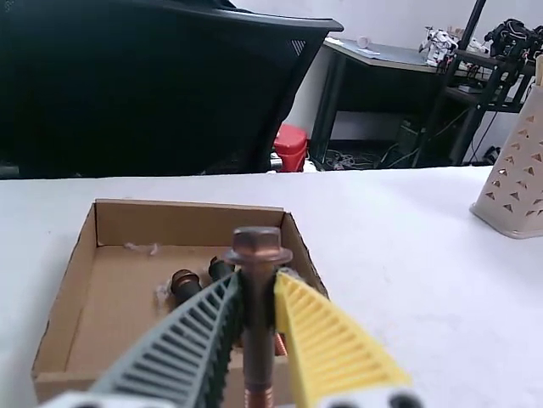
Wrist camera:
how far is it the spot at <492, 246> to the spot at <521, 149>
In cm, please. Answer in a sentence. Going straight from the spot at <492, 246> to the spot at <521, 149> covers 11.2 centimetres.
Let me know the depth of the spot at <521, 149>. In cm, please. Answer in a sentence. Seen from the camera, the spot at <521, 149> lies at a depth of 42.6 centimetres.
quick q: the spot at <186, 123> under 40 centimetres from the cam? No
